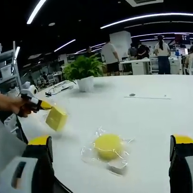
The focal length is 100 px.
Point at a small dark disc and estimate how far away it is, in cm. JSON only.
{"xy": [132, 95], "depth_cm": 62.9}
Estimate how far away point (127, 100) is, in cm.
57.6
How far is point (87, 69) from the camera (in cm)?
80.9
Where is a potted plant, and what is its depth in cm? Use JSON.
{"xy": [83, 69], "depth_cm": 78.7}
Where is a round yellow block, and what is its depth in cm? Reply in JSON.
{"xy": [108, 147], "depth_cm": 24.1}
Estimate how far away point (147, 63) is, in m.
3.025
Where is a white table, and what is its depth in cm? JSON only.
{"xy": [187, 109], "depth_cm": 35.7}
